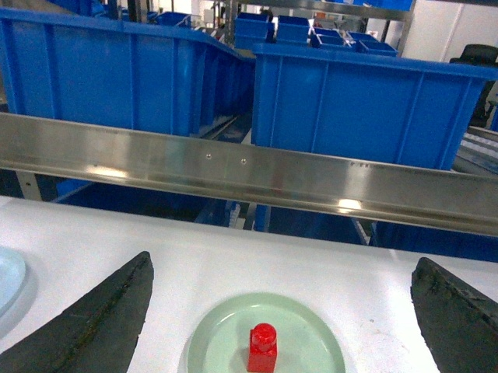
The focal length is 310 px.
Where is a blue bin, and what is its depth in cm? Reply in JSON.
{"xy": [76, 69], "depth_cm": 47.4}
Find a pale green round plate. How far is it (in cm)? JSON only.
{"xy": [308, 346], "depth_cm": 39.0}
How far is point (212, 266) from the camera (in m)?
0.502
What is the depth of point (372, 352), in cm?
39.4
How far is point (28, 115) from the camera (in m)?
0.516
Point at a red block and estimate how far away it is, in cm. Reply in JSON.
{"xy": [261, 360], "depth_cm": 34.0}
